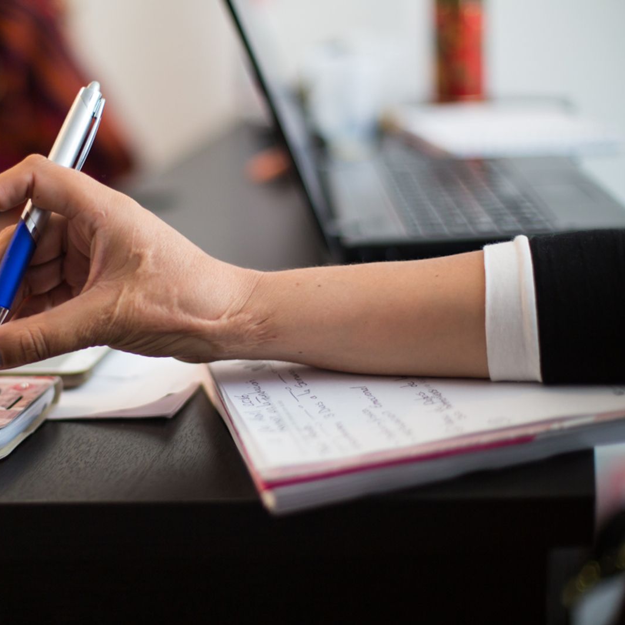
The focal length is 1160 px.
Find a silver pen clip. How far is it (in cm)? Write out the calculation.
Pixel: (91, 134)
Edge pixels: (79, 169), (104, 98)
Size in the image = √((104 − 79)² + (169 − 98)²) = 75 px
True size ≈ 3.7 cm
Distance from the camera = focal length × true size / size in the image = 1160 × 3.7 / 75 = 57.2 cm
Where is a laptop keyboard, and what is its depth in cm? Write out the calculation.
Pixel: (460, 199)
Edge pixels: (387, 180), (549, 219)
Size in the image = √((549 − 387)² + (219 − 180)²) = 167 px
True size ≈ 12.0 cm
Distance from the camera = focal length × true size / size in the image = 1160 × 12.0 / 167 = 83.4 cm
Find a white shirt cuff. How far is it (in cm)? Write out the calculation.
Pixel: (511, 312)
Edge pixels: (507, 243), (515, 380)
Size in the image = √((515 − 507)² + (380 − 243)²) = 137 px
True size ≈ 6.2 cm
Distance from the camera = focal length × true size / size in the image = 1160 × 6.2 / 137 = 52.5 cm
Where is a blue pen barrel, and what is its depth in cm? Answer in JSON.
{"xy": [12, 268], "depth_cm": 53.1}
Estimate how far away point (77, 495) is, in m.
0.483
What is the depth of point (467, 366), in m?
0.532
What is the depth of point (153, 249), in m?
0.536
